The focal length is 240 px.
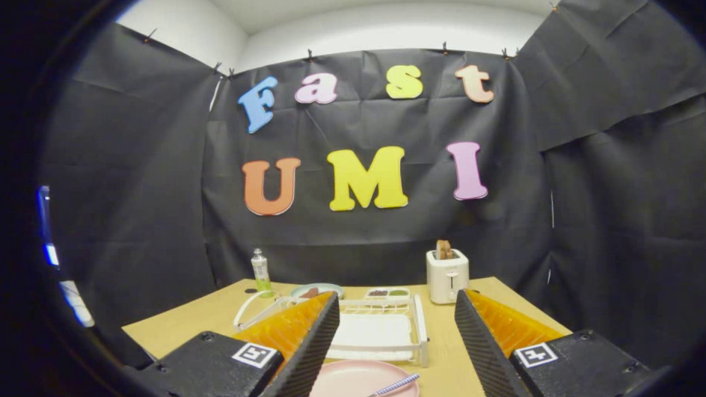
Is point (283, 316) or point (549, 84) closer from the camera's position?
point (283, 316)

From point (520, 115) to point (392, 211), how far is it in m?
0.82

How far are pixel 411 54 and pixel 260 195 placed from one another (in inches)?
42.73

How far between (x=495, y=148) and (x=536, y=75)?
51.1 cm

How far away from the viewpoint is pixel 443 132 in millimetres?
955

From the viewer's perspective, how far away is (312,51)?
1.15m

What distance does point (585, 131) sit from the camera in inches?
20.86

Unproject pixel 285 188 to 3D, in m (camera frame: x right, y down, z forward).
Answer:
(-0.300, -0.049, 1.034)

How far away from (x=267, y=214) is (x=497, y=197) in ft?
3.33

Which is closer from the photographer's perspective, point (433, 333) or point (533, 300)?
point (433, 333)

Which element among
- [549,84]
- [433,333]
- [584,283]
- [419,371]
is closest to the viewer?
[419,371]

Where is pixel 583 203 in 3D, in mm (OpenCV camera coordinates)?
(864, 19, 599)

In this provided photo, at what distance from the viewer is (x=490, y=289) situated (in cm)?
66.1

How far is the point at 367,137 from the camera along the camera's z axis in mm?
1001

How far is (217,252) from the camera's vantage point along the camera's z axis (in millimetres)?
1030

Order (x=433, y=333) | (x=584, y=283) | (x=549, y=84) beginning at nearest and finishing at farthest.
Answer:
(x=433, y=333) → (x=584, y=283) → (x=549, y=84)

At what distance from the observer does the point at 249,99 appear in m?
1.09

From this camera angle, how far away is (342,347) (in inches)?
13.23

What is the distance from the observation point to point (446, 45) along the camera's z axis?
1.00m

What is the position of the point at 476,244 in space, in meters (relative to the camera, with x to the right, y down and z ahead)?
(0.515, 0.228, 0.905)

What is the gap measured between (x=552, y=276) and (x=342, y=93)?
4.619 feet

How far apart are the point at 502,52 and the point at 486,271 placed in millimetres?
1388
